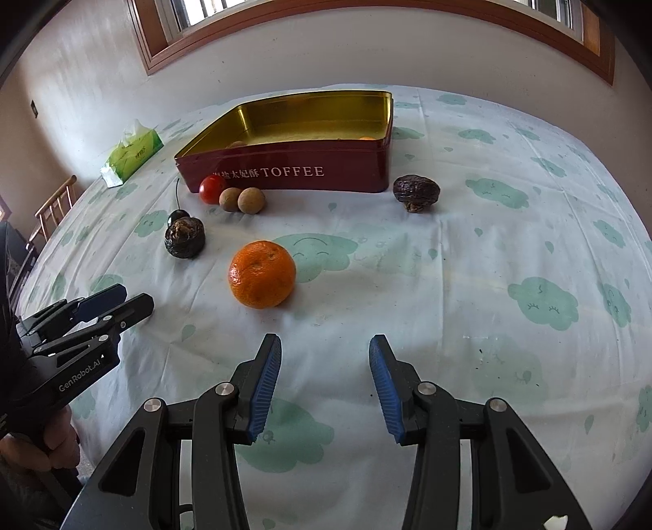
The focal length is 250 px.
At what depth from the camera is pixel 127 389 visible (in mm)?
132

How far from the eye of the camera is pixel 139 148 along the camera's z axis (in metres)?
0.360

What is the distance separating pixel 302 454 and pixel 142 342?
0.147 metres

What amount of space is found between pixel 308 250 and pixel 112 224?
0.328 meters

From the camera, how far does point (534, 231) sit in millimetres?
163

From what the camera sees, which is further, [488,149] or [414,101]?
[414,101]

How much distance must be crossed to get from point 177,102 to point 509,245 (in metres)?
1.081

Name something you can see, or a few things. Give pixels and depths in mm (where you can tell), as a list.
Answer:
- orange mandarin (262, 273): 139 mm
- wooden chair (55, 208)
- green tissue pack (133, 157): 351 mm
- dark wrinkled fruit (184, 237): 182 mm
- red cherry tomato (211, 190): 219 mm
- dark cherry (178, 215): 204 mm

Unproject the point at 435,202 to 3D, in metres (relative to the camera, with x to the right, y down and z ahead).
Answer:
(0.094, -0.063, 0.194)

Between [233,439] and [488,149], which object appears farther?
[488,149]

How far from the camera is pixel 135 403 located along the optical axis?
12.6 cm

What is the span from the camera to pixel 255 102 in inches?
12.18

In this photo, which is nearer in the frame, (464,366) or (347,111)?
(464,366)

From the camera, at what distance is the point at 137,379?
0.137 metres

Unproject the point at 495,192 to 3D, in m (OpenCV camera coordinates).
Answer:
(0.169, -0.083, 0.196)

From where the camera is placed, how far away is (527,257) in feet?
0.496

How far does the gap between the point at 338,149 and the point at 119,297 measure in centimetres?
23.3

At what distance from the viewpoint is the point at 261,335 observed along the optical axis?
149mm
